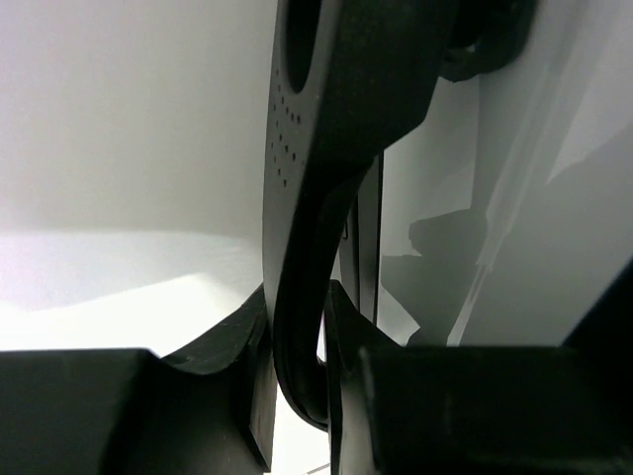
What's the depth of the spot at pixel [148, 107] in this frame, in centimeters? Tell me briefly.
The spot at pixel [148, 107] sits 12 cm from the camera.
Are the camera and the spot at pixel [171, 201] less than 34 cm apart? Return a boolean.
True
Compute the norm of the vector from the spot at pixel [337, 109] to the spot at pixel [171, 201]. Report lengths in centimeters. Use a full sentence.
As the crow flies, the spot at pixel [337, 109] to the spot at pixel [171, 201] is 10 cm.
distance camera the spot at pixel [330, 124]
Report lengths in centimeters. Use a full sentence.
From the lens, the spot at pixel [330, 124] is about 6 cm away.
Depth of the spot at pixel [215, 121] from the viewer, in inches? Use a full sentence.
Measured from the camera, the spot at pixel [215, 121] is 5 in away.
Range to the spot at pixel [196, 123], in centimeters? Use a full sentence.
Measured from the camera, the spot at pixel [196, 123] is 13 cm away.
